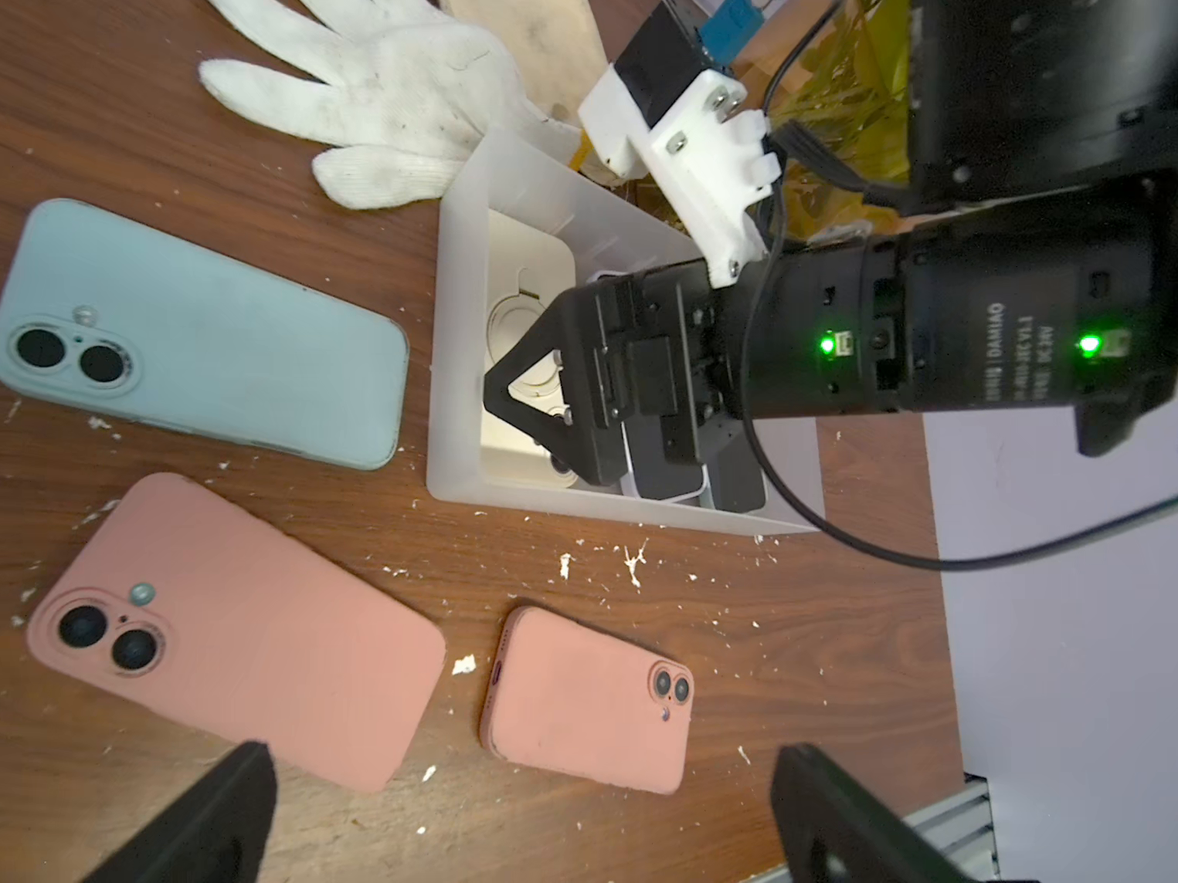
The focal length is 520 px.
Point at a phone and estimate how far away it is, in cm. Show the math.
Location: (138, 328)
Edge pixels: (182, 431), (226, 257)
Apparent size = sqrt((226 - 182)^2 + (431 - 257)^2) = 179 px
Actual size ≈ 7.5 cm
Depth = focal length * actual size / apparent size = 520 * 7.5 / 179 = 21.8 cm
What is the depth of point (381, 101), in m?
0.28
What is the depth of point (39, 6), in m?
0.21
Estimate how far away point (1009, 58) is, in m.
0.11
